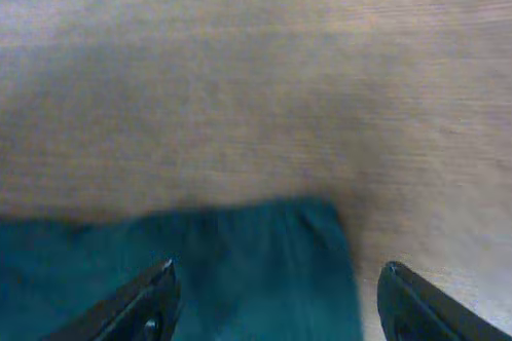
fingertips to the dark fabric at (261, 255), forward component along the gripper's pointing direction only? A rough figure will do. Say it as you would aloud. four centimetres
